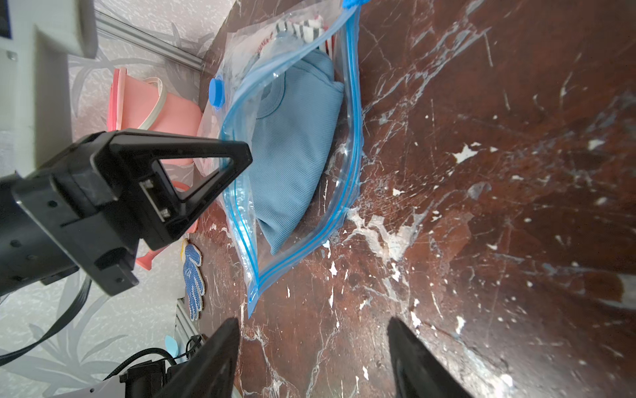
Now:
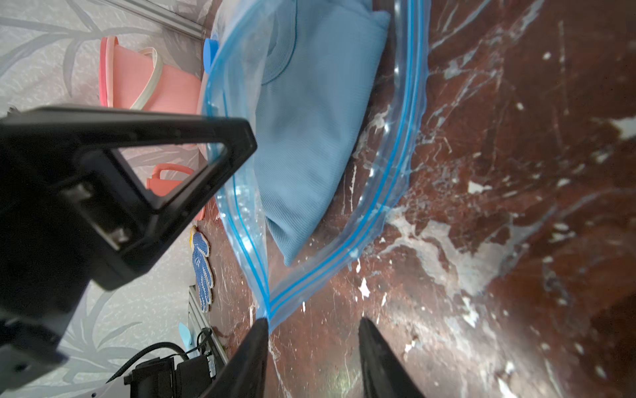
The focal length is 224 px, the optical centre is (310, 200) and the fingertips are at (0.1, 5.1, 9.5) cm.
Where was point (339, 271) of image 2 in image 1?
[315, 258]
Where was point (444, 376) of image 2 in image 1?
[382, 319]
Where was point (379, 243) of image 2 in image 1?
[342, 234]
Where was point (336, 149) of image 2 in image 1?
[312, 167]
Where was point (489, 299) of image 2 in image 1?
[405, 261]
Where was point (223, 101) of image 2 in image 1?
[232, 130]
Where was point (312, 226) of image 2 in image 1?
[294, 223]
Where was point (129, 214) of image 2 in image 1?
[170, 200]
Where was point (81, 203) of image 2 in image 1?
[148, 190]
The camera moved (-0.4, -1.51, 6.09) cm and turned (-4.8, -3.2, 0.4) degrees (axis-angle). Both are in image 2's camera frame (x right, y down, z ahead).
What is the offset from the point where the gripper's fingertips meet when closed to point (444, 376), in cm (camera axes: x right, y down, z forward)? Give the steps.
Same point in image 1: (382, 319)
Lens distortion: small
Without the rotation = (382, 319) rotated by (4.8, 3.2, -0.4) degrees = (394, 297)
Disparity in y = 297 − 376 = -79 px
Pixels from centre = 297 − 200 = 97 px
Depth = (focal length × move down − pixels from centre × move ahead) / disparity = (224 × (-1.51) − 97 × 6.09) / (-79) = (-338.24 − 590.73) / (-79) = -928.97 / (-79) = 11.8 cm
Right of the camera ≈ 7.1 cm
Down from the camera ≈ 8.7 cm
Offset = (right, down, depth) − fingertips = (7.1, 8.7, 11.8) − (0.1, 5.1, 9.5) = (7.0, 3.6, 2.3) cm
Between the fingers? no
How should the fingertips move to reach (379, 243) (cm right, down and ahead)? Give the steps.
Same point in image 1: (342, 234)
Lens distortion: small
Without the rotation = (342, 234) rotated by (4.8, 3.2, -0.4) degrees = (355, 215)
Disparity in y = 215 − 243 = -28 px
Pixels from centre = 215 − 200 = 15 px
Depth = (focal length × move down − pixels from centre × move ahead) / disparity = (224 × (-1.51) − 15 × 6.09) / (-28) = (-338.24 − 91.35) / (-28) = -429.59 / (-28) = 15.3 cm
Right of the camera ≈ 4.7 cm
Down from the camera ≈ 2.7 cm
Offset = (right, down, depth) − fingertips = (4.7, 2.7, 15.3) − (0.1, 5.1, 9.5) = (4.6, -2.4, 5.8) cm
Between the fingers? no
